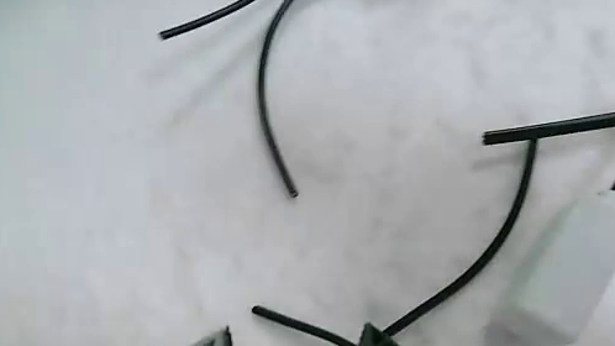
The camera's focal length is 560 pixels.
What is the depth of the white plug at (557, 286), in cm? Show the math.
Real size ≈ 6.1 cm
Edges: (528, 341), (611, 191)
Apparent size = √((611 − 528)² + (341 − 191)²) = 171 px
Depth = focal length × real size ÷ apparent size = 560 × 6.1 ÷ 171 = 20.0 cm
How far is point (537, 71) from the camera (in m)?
0.219
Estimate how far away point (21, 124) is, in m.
0.283
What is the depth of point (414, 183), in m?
0.221
